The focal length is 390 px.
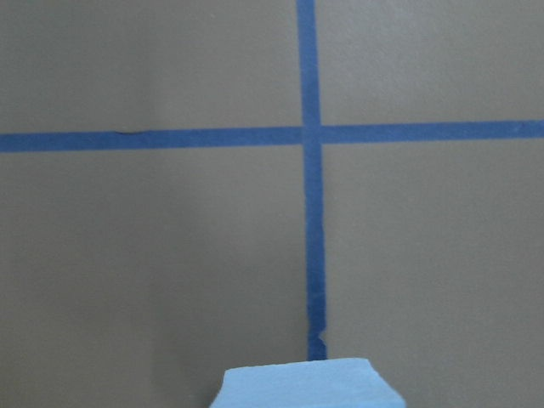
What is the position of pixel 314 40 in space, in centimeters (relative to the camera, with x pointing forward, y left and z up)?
(21.4, -2.3, 9.0)

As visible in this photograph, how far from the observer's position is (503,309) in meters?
0.21

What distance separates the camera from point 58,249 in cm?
20.6

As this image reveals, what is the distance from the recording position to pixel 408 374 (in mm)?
207

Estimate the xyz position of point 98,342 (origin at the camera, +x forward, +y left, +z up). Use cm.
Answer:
(20.4, 9.0, -7.1)

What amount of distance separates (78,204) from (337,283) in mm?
142

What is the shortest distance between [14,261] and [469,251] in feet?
0.79

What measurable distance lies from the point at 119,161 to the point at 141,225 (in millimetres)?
36

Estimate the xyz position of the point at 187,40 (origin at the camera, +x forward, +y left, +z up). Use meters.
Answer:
(0.213, 0.046, 0.089)

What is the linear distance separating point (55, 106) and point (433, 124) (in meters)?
0.20

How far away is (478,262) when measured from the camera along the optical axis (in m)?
0.21

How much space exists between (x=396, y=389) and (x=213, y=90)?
0.18 m

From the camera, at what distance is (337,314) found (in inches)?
8.18

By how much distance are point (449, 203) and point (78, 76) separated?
0.21 meters

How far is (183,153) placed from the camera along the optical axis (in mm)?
209

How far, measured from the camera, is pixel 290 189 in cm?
20.9

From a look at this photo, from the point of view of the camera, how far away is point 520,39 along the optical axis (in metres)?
0.22

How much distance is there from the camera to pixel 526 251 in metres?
0.21
